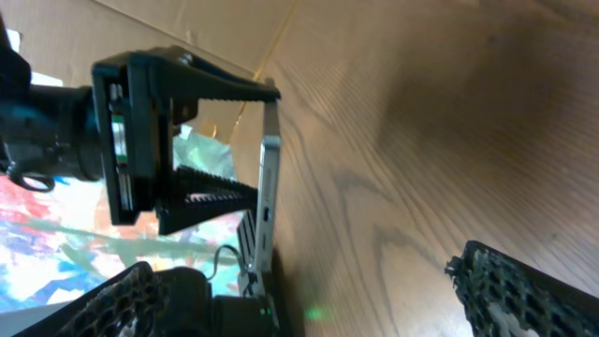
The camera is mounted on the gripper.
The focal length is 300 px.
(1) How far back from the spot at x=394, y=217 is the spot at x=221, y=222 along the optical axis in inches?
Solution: 29
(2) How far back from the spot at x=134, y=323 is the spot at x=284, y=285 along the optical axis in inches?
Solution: 13
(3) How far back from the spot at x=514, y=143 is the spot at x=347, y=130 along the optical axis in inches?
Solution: 7
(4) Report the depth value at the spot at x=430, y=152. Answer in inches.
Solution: 10
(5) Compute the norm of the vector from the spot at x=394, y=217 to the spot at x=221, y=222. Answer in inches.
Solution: 33
